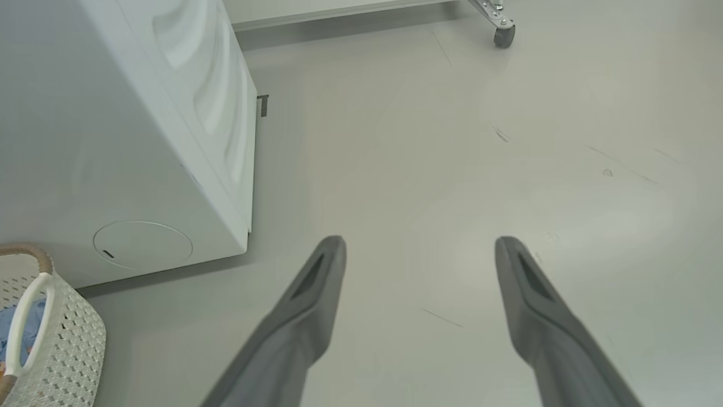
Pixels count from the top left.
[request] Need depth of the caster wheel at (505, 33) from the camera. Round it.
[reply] 89 cm.
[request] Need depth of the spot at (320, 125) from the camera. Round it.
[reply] 79 cm.
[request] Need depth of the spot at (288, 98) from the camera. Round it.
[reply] 87 cm.
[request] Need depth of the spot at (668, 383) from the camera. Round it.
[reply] 37 cm.
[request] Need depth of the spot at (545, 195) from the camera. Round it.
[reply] 59 cm.
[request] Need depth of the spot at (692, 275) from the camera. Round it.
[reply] 46 cm.
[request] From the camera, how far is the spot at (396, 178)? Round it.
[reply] 66 cm.
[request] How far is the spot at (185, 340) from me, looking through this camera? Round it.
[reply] 50 cm.
